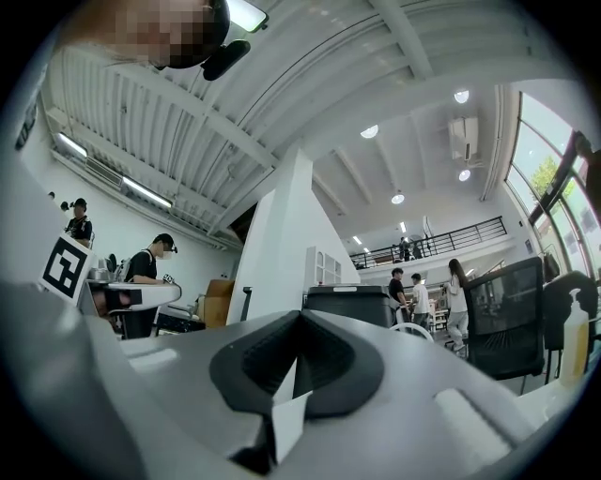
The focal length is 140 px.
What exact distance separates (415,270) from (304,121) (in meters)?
6.180

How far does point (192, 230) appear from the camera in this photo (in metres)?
3.241

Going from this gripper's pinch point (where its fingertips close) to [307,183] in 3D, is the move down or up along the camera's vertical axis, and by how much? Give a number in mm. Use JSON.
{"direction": "up", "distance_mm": 575}

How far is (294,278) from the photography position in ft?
2.716

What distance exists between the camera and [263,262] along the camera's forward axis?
85.4 centimetres

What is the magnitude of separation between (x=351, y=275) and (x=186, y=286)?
4.269m

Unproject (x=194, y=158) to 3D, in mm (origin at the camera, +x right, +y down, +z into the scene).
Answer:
(-1586, -1223, 1670)

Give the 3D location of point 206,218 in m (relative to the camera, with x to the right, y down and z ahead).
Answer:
(-2.309, -0.520, 3.088)

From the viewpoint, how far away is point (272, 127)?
4.418 ft

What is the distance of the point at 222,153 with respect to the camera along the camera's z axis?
5.307 feet

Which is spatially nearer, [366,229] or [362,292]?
[362,292]

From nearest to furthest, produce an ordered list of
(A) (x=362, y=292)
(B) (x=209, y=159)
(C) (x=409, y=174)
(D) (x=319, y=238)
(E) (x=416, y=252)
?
(A) (x=362, y=292) → (B) (x=209, y=159) → (D) (x=319, y=238) → (C) (x=409, y=174) → (E) (x=416, y=252)

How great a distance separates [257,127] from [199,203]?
74.48 inches

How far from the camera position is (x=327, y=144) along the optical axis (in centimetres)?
125.2

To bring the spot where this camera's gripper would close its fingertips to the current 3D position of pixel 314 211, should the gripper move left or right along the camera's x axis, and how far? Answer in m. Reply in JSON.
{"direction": "right", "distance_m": 0.287}

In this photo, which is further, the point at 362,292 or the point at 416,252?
the point at 416,252

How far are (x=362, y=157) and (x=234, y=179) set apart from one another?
488.9cm

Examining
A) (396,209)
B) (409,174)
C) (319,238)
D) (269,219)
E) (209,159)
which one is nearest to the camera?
(269,219)

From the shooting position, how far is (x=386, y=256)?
6212 millimetres

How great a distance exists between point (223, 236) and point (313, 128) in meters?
3.278

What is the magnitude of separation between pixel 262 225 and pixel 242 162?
95.3 centimetres

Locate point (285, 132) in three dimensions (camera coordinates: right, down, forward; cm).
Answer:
(-16.6, -123.0, 139.0)

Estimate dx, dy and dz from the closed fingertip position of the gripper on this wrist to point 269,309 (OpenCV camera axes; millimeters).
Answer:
(-148, 292, 544)

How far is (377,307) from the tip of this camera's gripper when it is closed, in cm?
79.5

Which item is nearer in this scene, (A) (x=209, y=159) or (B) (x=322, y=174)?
(A) (x=209, y=159)

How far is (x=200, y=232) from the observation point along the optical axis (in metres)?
3.374

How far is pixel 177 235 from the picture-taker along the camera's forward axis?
10.004 feet
